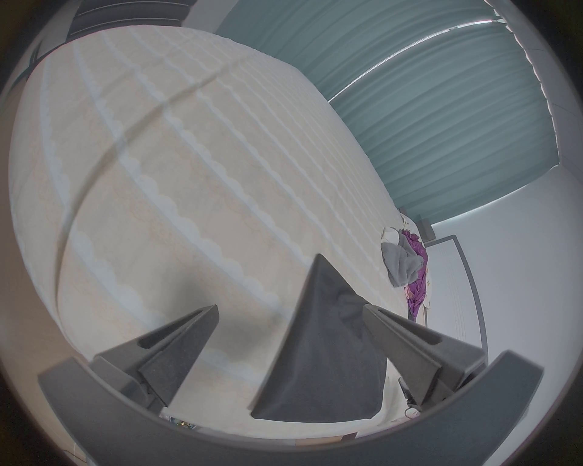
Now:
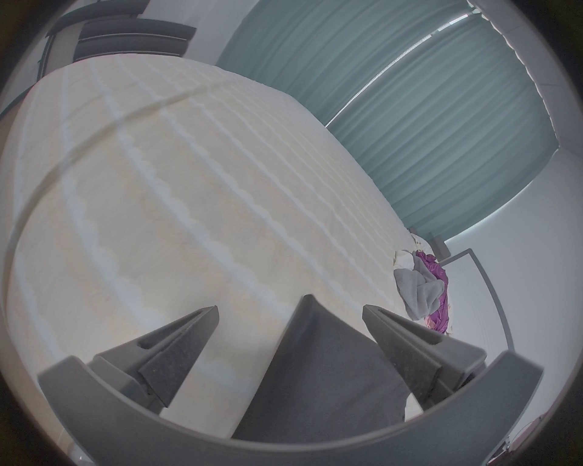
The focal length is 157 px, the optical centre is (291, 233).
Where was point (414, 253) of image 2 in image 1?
[400, 231]
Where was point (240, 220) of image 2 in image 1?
[276, 195]
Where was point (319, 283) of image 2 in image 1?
[326, 244]
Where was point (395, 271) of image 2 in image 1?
[382, 244]
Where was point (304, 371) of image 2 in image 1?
[321, 300]
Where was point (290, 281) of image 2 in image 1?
[310, 241]
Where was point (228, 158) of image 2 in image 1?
[261, 143]
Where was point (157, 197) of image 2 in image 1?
[219, 176]
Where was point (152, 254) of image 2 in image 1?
[226, 220]
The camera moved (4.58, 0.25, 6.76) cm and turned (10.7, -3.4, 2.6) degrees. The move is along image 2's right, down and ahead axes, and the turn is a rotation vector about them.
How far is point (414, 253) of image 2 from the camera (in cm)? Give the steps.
Match in image 1: (400, 231)
Lens distortion: too large to triangulate
Depth by eye ≈ 51.0 cm
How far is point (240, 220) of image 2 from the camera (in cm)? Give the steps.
Match in image 1: (276, 195)
Lens distortion: small
Corrected for the turn = (276, 195) rotated by (-10.7, 3.4, -2.6) degrees = (285, 226)
Shift in x = 285 - 240 = 45 px
Pixels from centre = 285 - 291 = -6 px
Depth = (focal length × move right - pixels from centre × move ahead) / shift = (157 × 4.58 - (-6) × 6.76) / 45 = (719.06 - (-40.56)) / 45 = 759.62 / 45 = 16.9 cm
